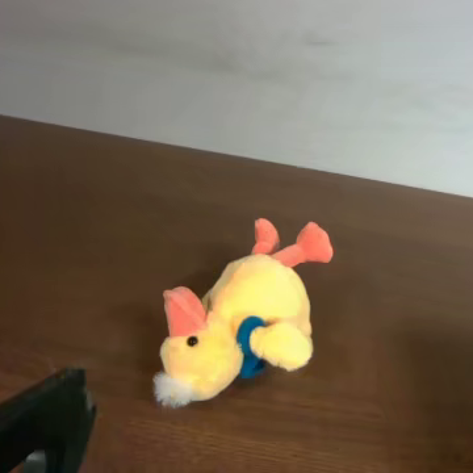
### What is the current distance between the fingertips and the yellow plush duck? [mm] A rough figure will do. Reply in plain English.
179 mm in a straight line.

